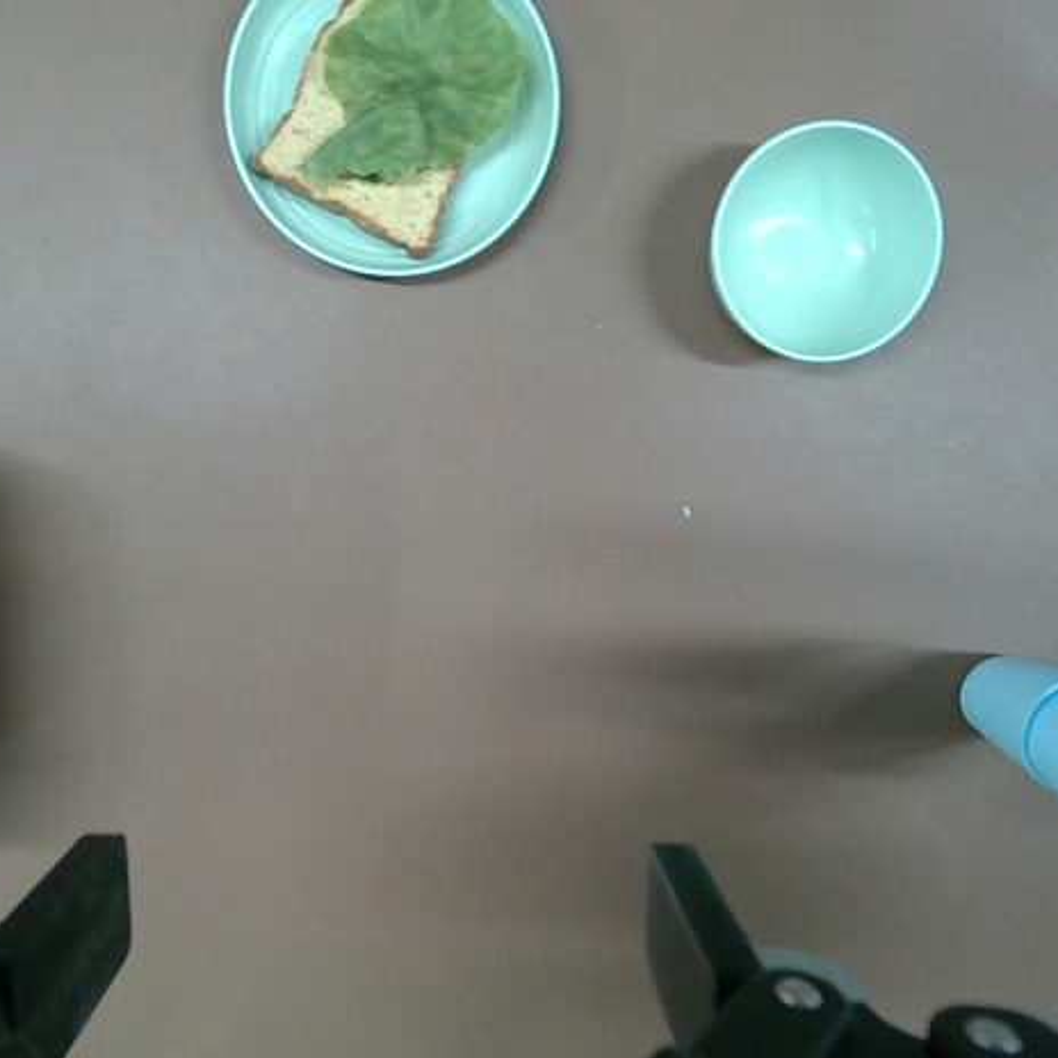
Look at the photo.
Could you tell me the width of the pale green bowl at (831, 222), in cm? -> Somewhere near 13.3 centimeters.
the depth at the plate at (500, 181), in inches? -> That's 21.4 inches.
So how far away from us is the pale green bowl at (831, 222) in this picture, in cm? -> I'd estimate 54.5 centimeters.
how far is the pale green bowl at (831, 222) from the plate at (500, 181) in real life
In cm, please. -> approx 20.7 centimeters
